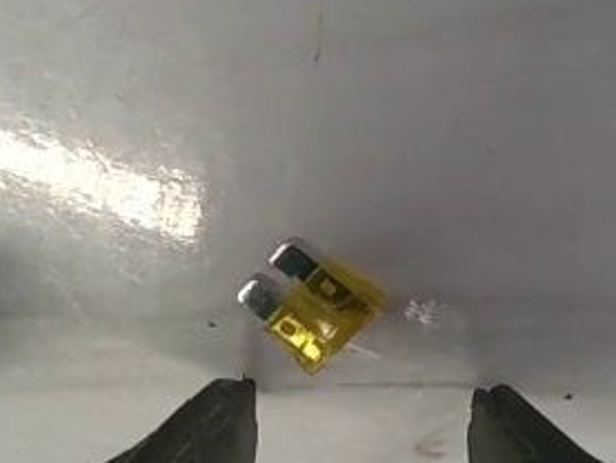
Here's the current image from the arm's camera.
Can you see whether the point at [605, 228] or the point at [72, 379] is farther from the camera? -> point at [72, 379]
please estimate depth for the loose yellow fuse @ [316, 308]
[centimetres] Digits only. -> 14.4
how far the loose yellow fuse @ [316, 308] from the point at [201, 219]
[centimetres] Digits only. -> 2.4
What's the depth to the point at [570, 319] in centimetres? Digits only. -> 14.6
